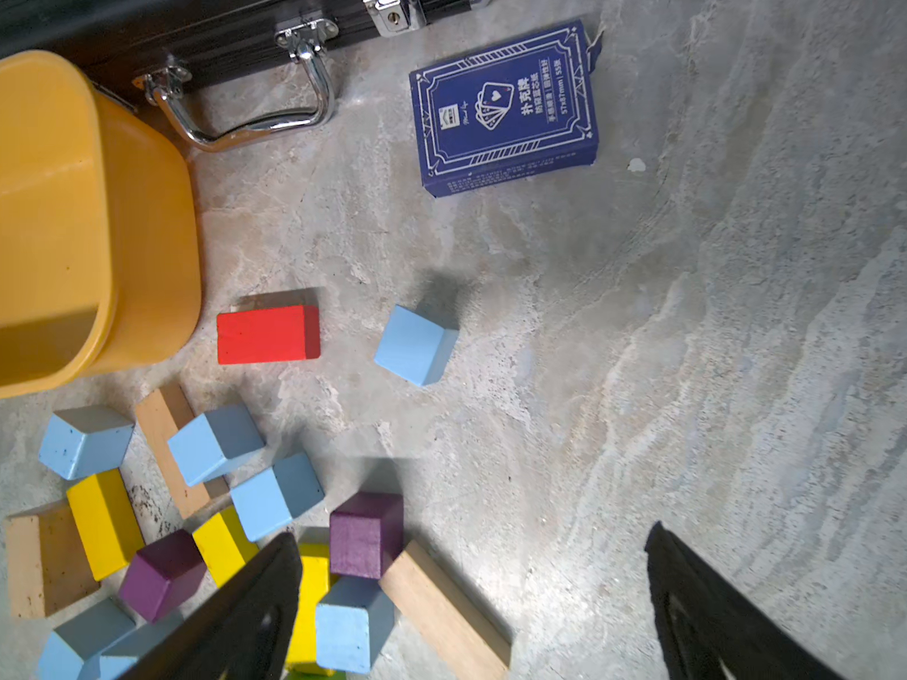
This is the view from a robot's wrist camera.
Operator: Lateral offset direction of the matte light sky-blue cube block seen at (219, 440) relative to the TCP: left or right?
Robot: left
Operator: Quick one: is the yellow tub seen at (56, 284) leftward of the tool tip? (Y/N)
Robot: Y
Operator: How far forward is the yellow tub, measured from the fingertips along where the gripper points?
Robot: about 19.2 cm
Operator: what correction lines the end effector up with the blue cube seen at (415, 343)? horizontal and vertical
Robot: 2.5 cm to the left and 0.0 cm up
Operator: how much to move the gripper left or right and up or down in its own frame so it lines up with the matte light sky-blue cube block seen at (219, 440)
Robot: 13.7 cm to the left and 5.5 cm down
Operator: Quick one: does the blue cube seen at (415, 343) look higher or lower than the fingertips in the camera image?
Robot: higher
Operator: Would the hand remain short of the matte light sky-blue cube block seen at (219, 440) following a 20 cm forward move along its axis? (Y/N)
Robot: N
